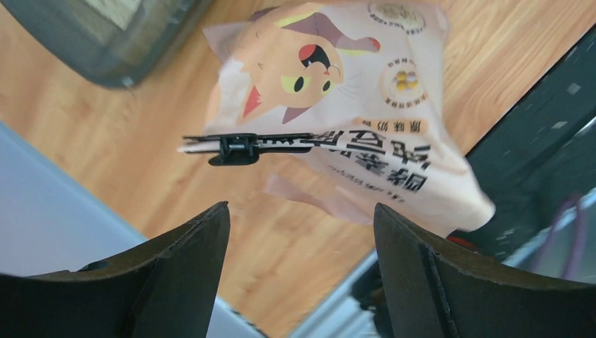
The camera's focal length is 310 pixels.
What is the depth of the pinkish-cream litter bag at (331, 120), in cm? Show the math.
True span ≈ 17.7 cm
Edges: (206, 124), (441, 117)
Span in the image = √((441 − 206)² + (124 − 117)²) = 235 px
Distance = focal length × true span / span in the image = 310 × 17.7 / 235 = 23.3 cm
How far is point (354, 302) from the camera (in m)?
0.411
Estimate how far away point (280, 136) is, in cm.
21.5
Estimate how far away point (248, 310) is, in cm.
45.1
